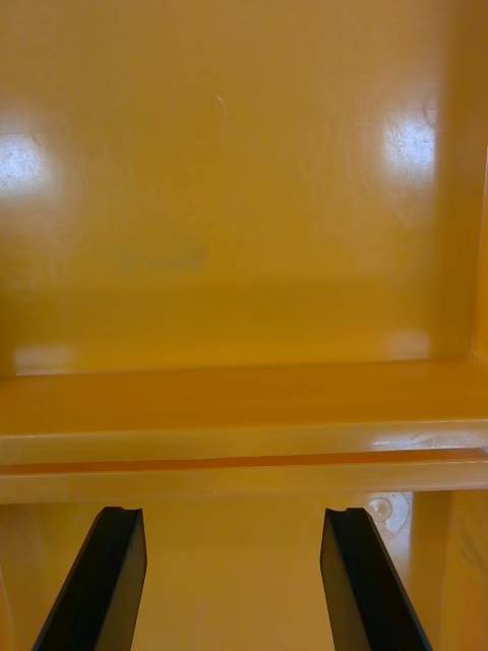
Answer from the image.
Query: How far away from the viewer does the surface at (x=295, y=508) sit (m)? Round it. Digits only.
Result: 0.26
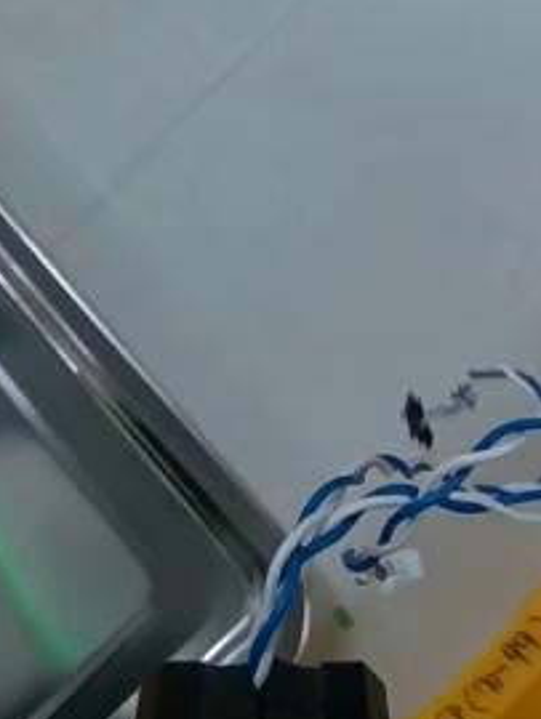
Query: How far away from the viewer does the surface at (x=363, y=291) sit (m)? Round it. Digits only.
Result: 0.42
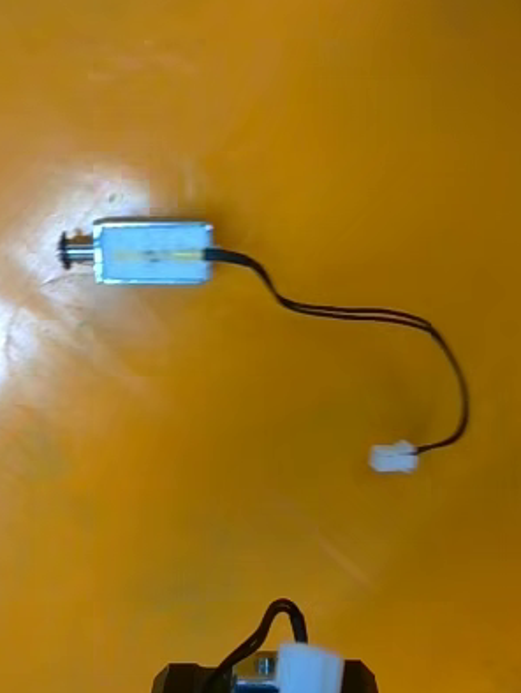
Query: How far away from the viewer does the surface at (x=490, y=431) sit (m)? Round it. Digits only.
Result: 0.15
